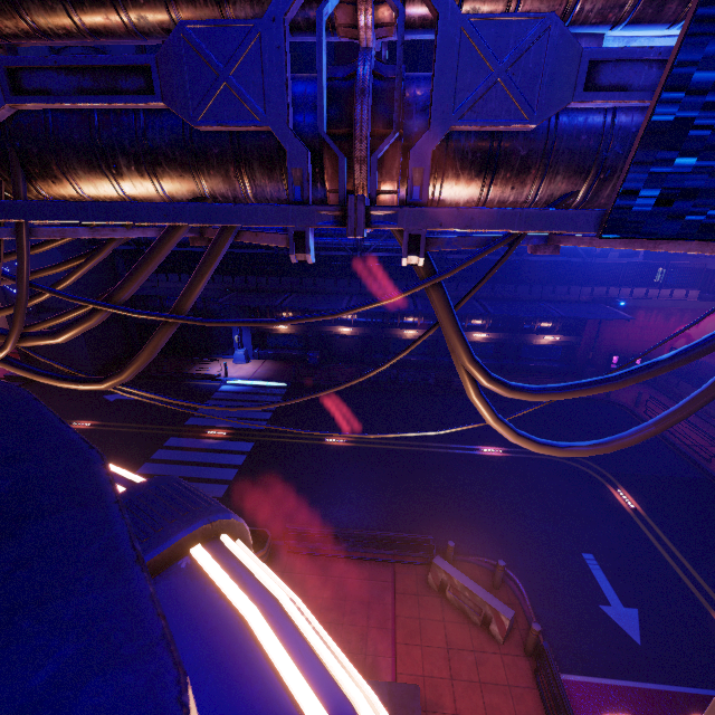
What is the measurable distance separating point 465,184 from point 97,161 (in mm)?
3865

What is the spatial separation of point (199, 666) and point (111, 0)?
16.5ft

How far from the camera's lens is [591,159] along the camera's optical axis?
11.1 ft

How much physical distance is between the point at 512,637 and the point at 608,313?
19.3 meters

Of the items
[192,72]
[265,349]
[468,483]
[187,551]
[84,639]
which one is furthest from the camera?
[265,349]

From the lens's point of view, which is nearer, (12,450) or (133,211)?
(12,450)

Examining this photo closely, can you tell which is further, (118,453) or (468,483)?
(118,453)

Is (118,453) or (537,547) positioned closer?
(537,547)

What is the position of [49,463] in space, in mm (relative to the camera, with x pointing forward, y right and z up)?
(1113, -958, -329)

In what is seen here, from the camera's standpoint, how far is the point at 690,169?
275 centimetres

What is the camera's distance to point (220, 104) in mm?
3072

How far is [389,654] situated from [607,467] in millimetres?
13857

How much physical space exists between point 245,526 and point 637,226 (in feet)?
12.4

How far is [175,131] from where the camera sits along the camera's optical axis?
3.59 metres

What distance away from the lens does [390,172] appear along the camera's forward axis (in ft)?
11.7

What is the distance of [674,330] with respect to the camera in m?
25.2

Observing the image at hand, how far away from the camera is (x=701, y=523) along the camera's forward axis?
14.1 metres

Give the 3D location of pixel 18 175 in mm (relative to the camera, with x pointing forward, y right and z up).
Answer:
(3896, -3696, 1979)

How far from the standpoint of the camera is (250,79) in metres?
2.99

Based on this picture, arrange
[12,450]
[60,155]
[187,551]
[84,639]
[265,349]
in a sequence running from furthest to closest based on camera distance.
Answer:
[265,349]
[60,155]
[187,551]
[12,450]
[84,639]

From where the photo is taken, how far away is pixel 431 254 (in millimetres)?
23547

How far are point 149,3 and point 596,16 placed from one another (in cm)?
397

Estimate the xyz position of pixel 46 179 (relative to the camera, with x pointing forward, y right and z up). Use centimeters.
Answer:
(398, -346, 198)
